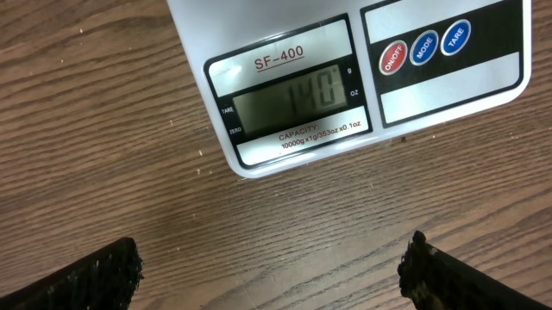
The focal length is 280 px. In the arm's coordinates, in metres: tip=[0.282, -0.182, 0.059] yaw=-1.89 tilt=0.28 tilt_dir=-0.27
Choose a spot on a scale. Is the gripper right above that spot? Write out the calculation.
Scale: at (329, 76)
Where the gripper would land: (277, 193)
Error right in the image ≈ 0.024 m
Error up in the image ≈ 0.065 m
Image right, in the arm's axes = (cos(yaw), sin(yaw)) = (cos(-1.89), sin(-1.89)) = (-0.314, -0.949)
Image up, in the arm's axes = (-sin(yaw), cos(yaw)) = (0.949, -0.314)
Move = error right × image right + error up × image up = 0.024 × (-0.314, -0.949) + 0.065 × (0.949, -0.314) = (0.054, -0.043) m
Goal = tip + move = (0.282, -0.182) + (0.054, -0.043) = (0.336, -0.225) m
Length of the move = √(0.054² + (-0.043)²) = 0.069 m
Lined up (within 0.02 m)? 0.069 ≥ 0.02, so no
